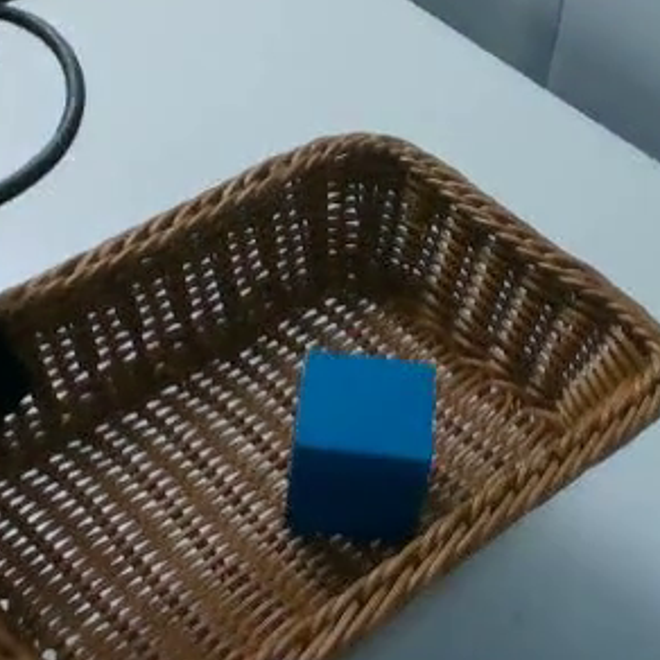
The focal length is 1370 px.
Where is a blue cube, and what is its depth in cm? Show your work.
Location: (365, 410)
Edges: (352, 536), (373, 359)
Size in the image = √((373 − 352)² + (536 − 359)²) = 178 px
Actual size ≈ 7.3 cm
Distance from the camera = focal length × actual size ÷ size in the image = 1370 × 7.3 ÷ 178 = 56.2 cm
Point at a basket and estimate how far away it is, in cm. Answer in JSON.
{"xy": [98, 545], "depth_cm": 56.3}
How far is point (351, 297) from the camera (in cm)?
67.3
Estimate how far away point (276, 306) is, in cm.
65.2
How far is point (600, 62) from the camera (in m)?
0.919
